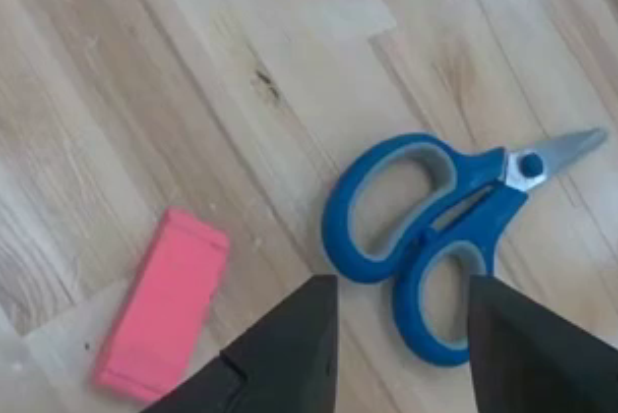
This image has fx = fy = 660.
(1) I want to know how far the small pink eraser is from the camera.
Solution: The depth is 15.9 cm.
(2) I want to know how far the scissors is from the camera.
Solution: The depth is 25.6 cm.
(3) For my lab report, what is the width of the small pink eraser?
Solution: Roughly 1.9 cm.
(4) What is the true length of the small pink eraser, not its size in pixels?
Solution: I make the small pink eraser about 4.8 cm.
